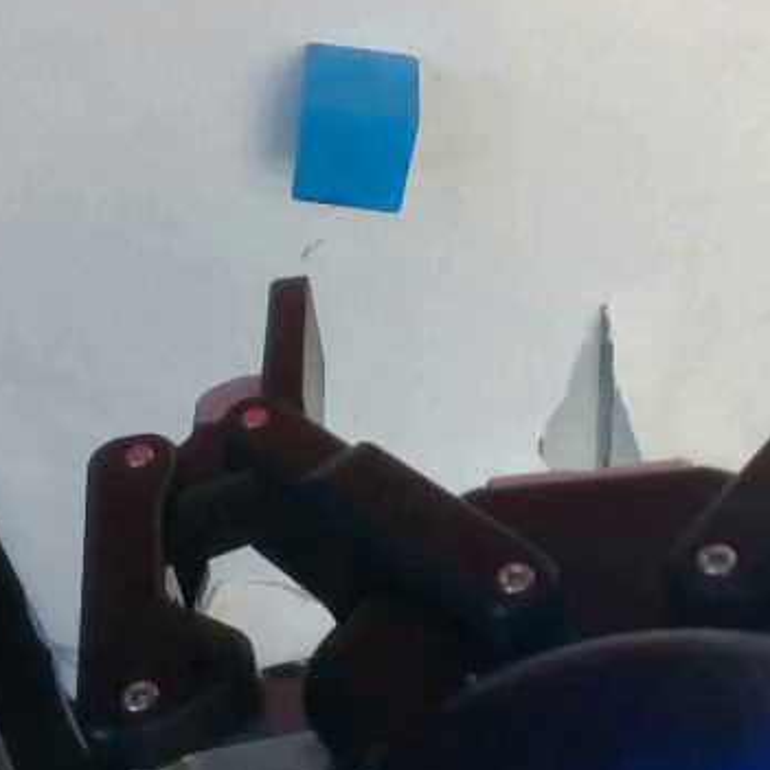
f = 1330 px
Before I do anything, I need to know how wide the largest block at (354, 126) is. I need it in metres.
Roughly 0.050 metres.
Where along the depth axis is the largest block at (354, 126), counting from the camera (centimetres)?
It's roughly 55.5 centimetres from the lens.
